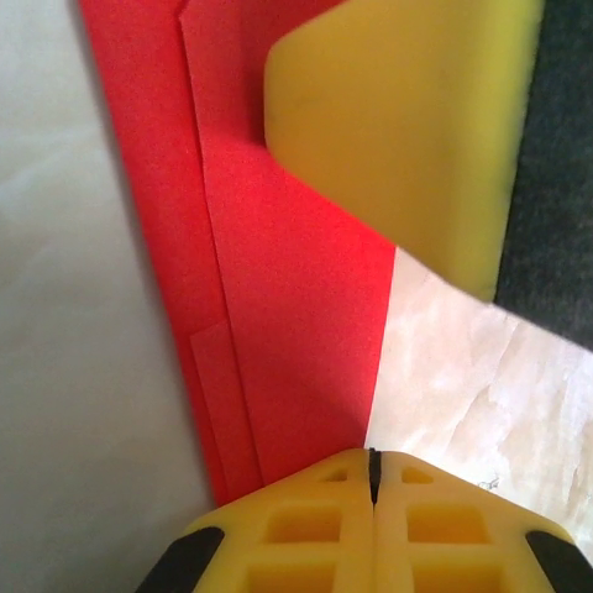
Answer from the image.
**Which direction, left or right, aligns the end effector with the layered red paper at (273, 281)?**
Left, that's it.

